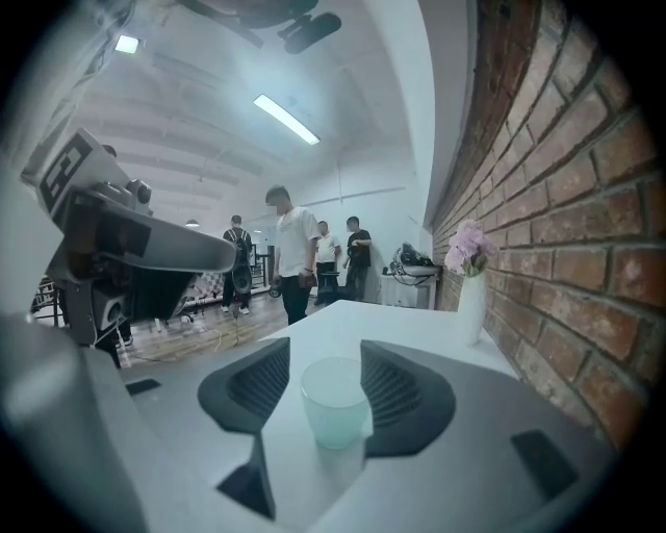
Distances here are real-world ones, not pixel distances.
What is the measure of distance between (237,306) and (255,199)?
10.033 feet

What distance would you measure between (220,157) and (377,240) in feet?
12.366

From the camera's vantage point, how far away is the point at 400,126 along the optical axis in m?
2.028

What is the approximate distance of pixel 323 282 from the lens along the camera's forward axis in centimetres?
292.6

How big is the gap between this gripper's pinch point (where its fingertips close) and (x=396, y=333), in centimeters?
41.1

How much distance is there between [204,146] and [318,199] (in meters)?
2.652

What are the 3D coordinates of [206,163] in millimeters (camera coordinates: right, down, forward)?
(-2781, -2360, 2737)

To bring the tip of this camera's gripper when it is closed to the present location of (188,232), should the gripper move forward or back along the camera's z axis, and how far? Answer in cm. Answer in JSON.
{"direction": "back", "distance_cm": 3.0}

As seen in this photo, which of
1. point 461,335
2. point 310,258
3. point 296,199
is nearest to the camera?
point 461,335

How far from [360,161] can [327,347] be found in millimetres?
3292

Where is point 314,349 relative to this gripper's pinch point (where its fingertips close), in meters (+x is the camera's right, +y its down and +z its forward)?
(-0.022, 0.157, 0.259)

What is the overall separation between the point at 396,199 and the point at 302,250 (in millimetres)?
2103

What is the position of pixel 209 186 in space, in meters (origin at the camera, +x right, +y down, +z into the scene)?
(-3.387, -2.285, 3.661)

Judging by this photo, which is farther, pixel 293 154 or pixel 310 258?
pixel 293 154

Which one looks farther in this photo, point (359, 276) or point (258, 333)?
point (359, 276)

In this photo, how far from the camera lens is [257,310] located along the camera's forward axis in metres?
2.586

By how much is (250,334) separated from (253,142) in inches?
133.53

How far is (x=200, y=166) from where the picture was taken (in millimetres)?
2735

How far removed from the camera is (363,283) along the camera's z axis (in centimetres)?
284.7

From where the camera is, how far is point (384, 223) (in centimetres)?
259.9

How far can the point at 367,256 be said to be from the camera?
2674mm

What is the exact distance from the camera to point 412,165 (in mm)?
2251

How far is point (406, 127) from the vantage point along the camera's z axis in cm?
201.9

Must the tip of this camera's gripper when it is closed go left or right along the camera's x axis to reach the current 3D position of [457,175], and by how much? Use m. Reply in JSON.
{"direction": "right", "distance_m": 0.712}

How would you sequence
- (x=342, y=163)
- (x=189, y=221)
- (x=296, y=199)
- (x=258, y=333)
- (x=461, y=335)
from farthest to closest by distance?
(x=189, y=221) → (x=296, y=199) → (x=342, y=163) → (x=258, y=333) → (x=461, y=335)

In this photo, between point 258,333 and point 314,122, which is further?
point 314,122

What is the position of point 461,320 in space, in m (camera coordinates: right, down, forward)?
(0.346, 0.140, 0.318)
